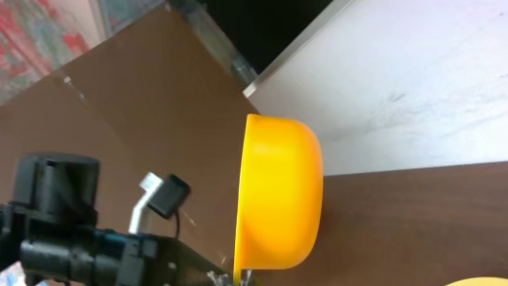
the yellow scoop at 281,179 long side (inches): 2
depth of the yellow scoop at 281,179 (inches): 4
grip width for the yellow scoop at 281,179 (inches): 1
